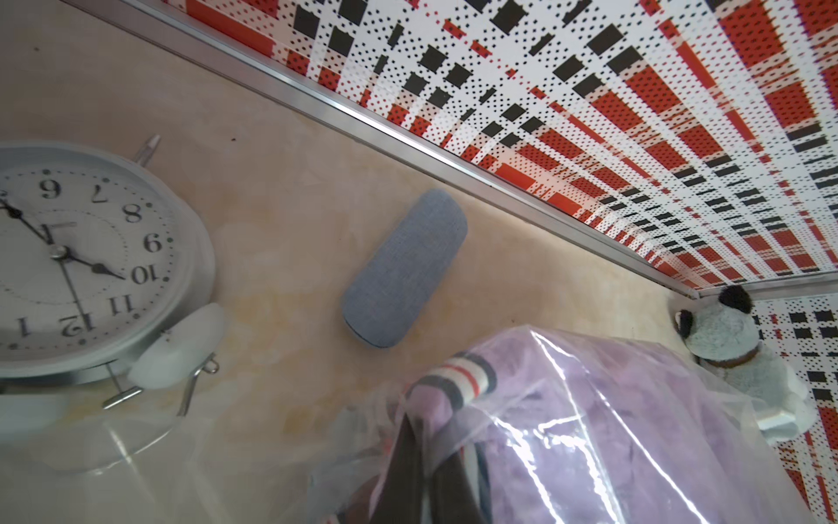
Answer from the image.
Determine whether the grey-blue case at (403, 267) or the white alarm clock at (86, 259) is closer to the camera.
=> the white alarm clock
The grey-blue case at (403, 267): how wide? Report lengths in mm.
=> 62 mm
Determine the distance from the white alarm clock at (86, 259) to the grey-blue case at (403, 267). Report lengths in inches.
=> 7.1 in
